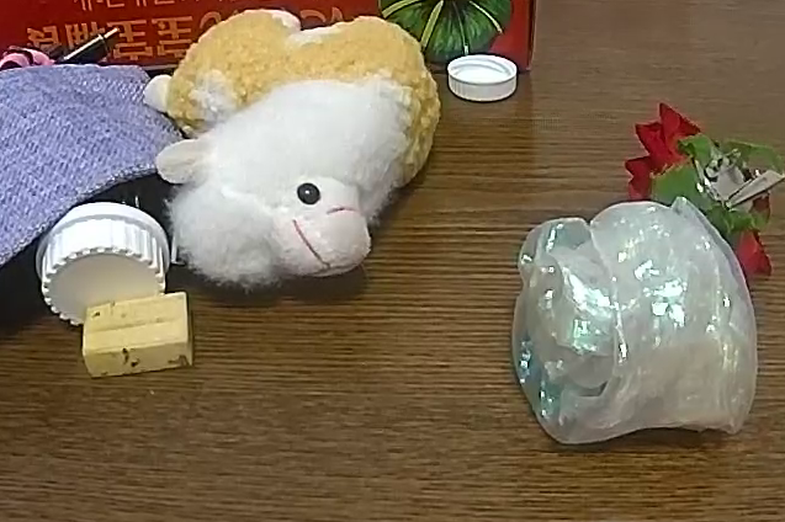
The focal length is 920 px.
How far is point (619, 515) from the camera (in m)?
0.206
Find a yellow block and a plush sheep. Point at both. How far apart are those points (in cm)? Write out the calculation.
Yellow block: at (136, 335), depth ≈ 26.2 cm
Plush sheep: at (287, 175), depth ≈ 26.2 cm
Offset in the image plane ≈ 6.3 cm
Depth offset = 26.2 - 26.2 = 0.0 cm
Distance = √(offset in the image plane² + depth offset²) = √(6.3² + 0.0²) = 6.3 cm
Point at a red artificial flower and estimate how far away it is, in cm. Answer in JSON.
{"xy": [706, 175], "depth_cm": 25.1}
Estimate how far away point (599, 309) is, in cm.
19.6
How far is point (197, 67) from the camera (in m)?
0.328
